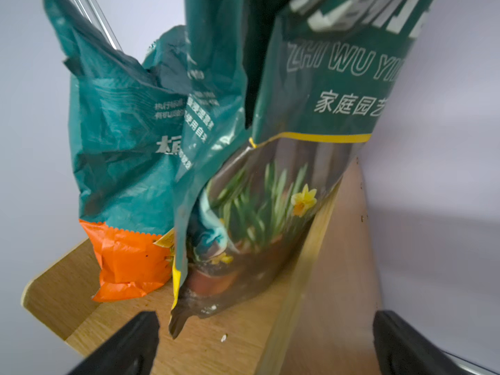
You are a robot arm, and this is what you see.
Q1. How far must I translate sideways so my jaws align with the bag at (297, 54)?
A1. 1.1 centimetres to the right.

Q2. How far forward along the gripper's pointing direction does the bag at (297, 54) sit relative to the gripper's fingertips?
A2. 3.5 centimetres.

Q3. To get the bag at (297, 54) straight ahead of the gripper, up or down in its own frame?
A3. Up.

